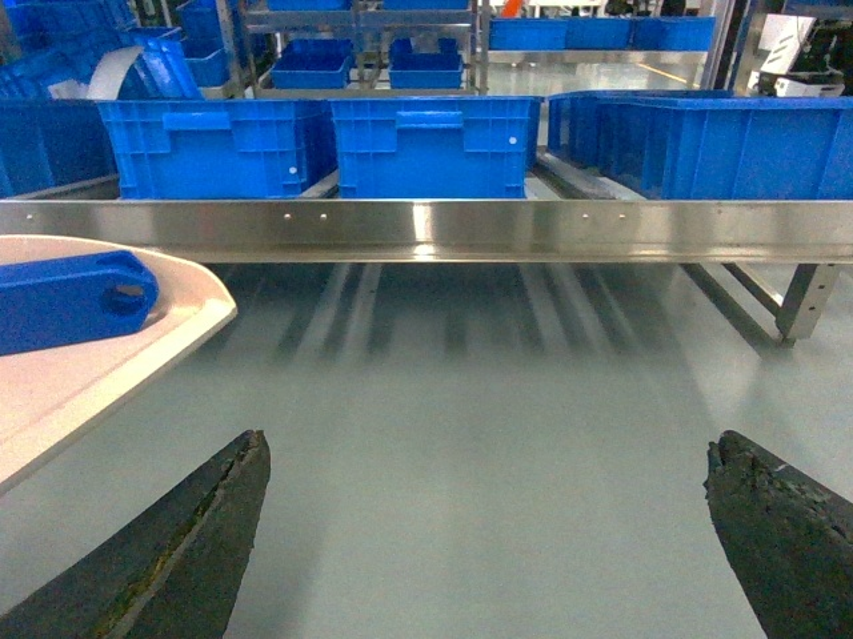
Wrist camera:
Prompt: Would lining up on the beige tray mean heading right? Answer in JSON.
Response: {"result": false}

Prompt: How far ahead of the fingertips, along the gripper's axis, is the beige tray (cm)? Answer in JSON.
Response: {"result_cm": 14.4}

